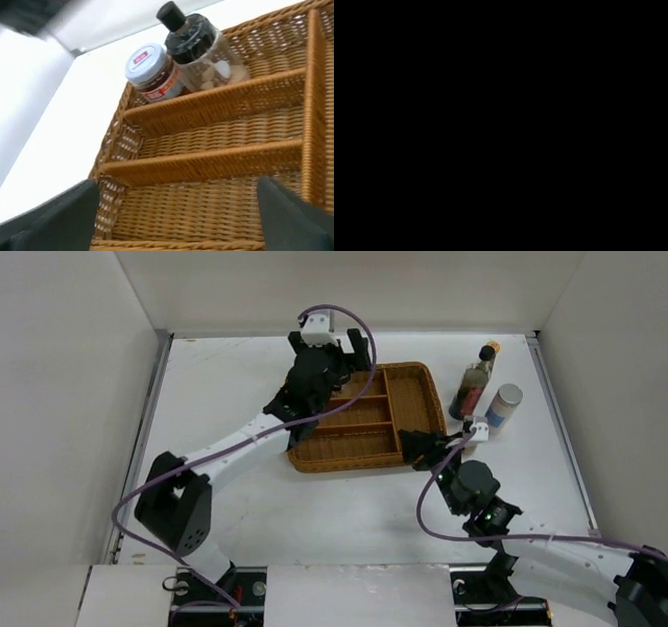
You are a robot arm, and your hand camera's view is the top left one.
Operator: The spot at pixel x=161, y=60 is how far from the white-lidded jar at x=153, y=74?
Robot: 2.0 centimetres
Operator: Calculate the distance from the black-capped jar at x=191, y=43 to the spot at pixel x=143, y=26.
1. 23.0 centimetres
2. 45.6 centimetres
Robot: 2
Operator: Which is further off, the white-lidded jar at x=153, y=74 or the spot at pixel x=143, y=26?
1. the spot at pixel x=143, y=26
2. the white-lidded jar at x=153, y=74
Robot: 1
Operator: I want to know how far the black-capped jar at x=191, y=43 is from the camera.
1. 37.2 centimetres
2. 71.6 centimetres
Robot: 1
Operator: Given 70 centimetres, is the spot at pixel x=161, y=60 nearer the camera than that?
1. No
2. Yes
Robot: 2
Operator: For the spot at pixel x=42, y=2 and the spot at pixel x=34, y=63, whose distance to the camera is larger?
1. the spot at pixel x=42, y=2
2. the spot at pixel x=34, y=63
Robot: 2
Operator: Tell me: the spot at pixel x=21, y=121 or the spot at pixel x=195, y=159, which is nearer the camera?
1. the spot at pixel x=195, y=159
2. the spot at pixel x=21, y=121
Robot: 1
